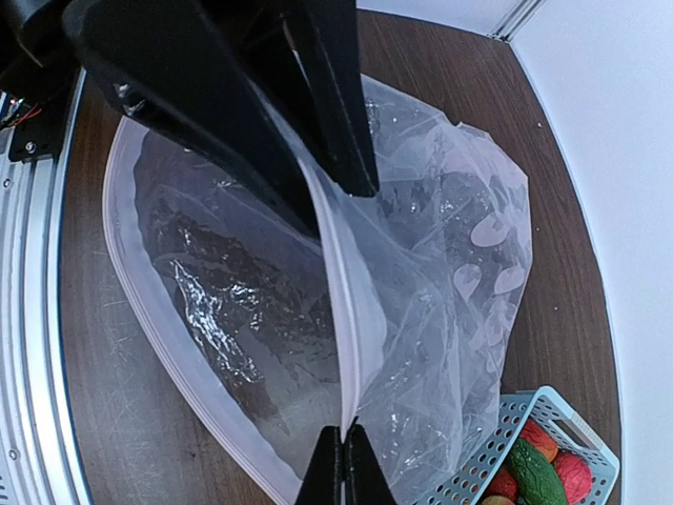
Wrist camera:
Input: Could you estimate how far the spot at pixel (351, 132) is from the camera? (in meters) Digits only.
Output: 0.084
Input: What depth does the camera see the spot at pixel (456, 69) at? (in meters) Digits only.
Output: 0.488
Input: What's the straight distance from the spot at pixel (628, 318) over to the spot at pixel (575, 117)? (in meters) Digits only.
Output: 0.349
